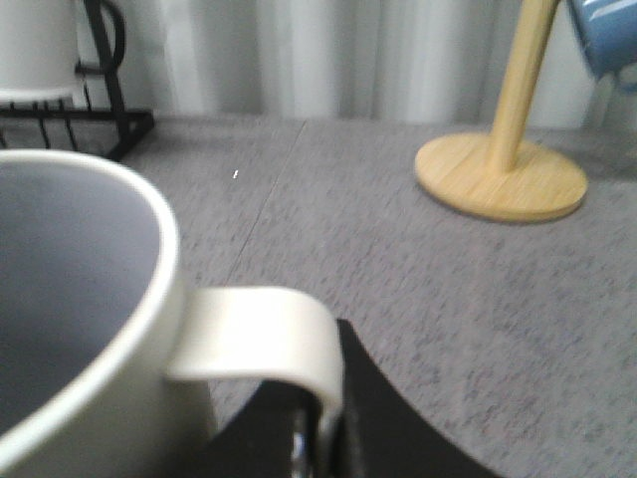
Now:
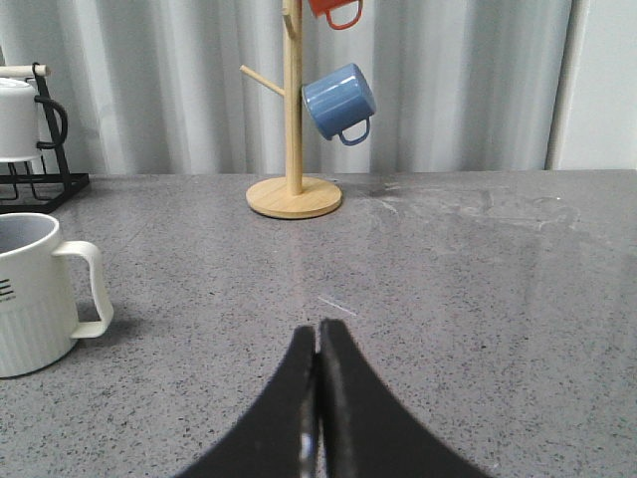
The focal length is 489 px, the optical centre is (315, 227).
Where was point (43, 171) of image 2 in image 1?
[86, 108]
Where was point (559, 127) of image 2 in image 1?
out of view
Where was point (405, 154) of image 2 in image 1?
out of view
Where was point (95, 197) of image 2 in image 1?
[165, 152]
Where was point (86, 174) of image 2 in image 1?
[148, 113]
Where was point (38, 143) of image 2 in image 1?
[78, 65]
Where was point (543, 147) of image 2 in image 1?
out of view
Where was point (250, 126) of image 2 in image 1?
[397, 46]
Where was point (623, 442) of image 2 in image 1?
out of view
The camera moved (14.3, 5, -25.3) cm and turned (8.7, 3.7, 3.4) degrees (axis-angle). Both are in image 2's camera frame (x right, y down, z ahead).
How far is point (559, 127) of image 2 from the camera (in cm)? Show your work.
In image 1: out of view, so can't triangulate
Estimated depth ~ 73.5 cm
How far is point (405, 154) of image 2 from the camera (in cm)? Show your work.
In image 1: out of view, so can't triangulate
Estimated depth ~ 78.8 cm
